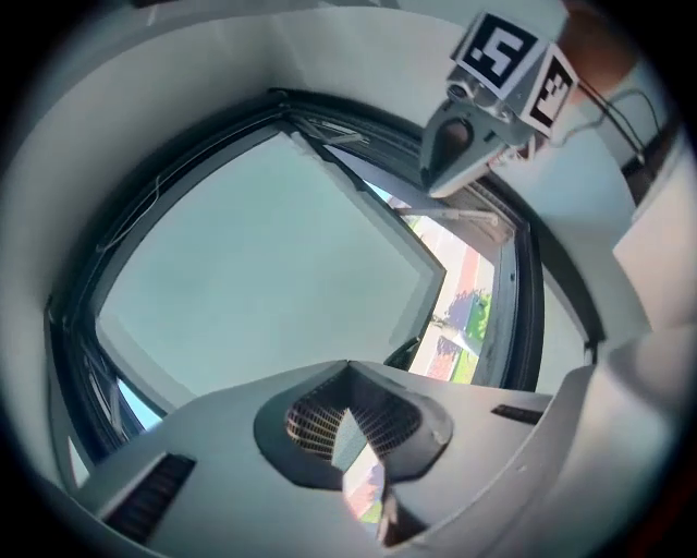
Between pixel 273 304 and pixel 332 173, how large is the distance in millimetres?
409

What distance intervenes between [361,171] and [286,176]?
9.47 inches

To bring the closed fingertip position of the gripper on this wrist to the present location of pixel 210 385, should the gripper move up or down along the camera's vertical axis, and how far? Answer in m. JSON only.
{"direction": "down", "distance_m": 0.181}

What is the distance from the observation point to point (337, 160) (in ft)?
1.426

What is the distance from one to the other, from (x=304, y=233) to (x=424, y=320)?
0.439 metres

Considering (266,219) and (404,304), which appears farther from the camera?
(404,304)

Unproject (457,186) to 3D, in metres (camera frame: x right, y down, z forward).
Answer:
(0.119, -0.101, 0.149)

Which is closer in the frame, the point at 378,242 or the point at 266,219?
the point at 266,219

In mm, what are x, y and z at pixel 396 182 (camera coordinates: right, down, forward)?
(144, -293, 453)

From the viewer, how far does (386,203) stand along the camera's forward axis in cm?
48.7

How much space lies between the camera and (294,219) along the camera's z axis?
402mm

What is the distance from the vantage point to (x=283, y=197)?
0.398 metres

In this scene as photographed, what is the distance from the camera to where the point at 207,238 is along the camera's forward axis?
0.307 m

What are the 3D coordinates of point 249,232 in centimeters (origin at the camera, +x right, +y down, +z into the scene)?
(-23.9, -10.9, 35.2)

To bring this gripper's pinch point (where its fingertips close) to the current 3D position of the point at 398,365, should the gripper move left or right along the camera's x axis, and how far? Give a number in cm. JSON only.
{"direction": "right", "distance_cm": 12.7}

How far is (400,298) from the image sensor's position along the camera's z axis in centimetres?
50.0

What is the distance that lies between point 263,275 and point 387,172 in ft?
1.469

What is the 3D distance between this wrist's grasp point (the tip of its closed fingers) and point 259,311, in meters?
0.308

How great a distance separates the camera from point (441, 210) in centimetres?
41.0

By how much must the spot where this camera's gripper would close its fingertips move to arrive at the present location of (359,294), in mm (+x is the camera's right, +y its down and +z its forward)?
(19, -8, 333)

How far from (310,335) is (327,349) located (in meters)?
0.055

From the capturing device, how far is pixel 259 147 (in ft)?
1.271

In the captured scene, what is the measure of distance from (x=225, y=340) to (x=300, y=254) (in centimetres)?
26.1

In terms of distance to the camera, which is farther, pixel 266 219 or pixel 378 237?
pixel 378 237

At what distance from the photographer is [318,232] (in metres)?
0.422
